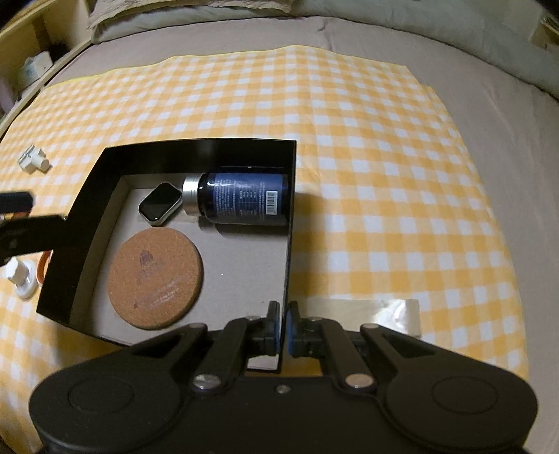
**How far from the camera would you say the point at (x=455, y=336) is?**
18.4 cm

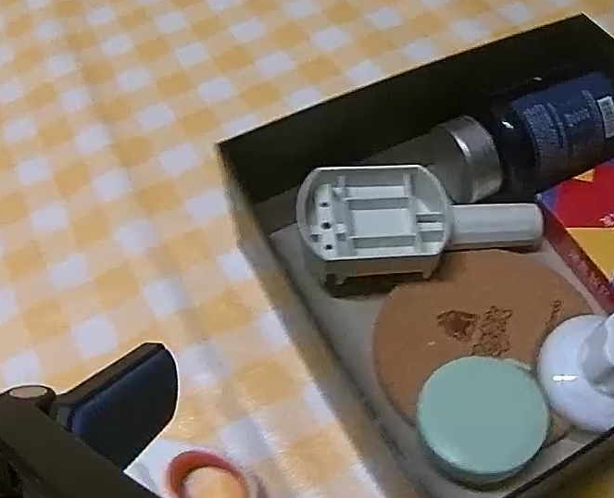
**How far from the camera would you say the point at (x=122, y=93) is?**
38.0 cm

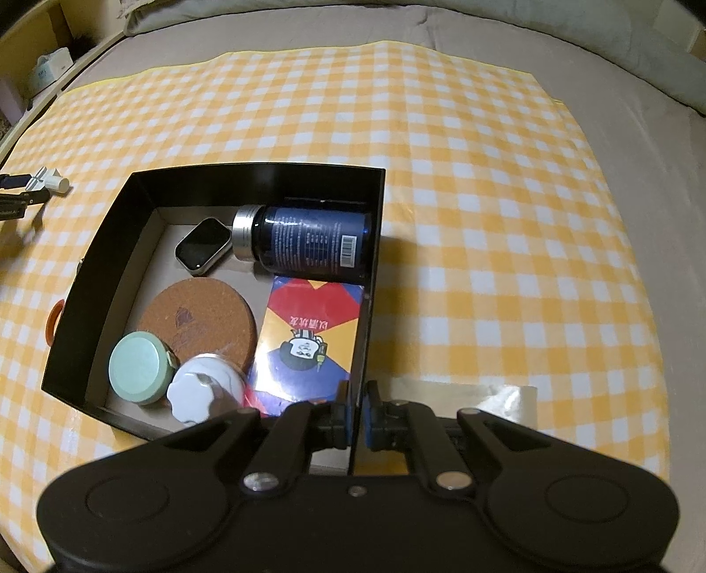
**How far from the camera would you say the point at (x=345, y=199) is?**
19.8 cm

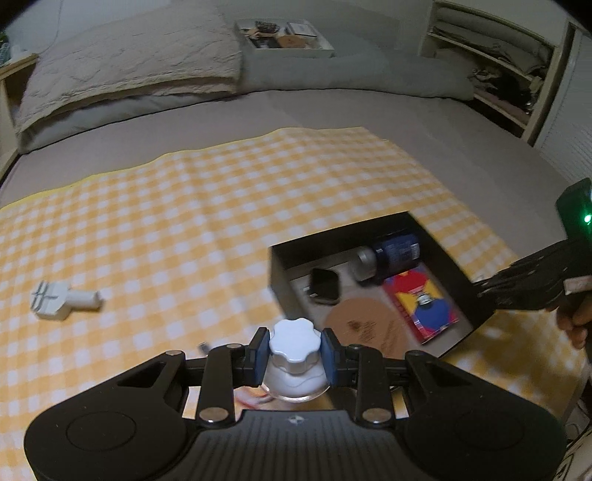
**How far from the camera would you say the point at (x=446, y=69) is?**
100.4 cm

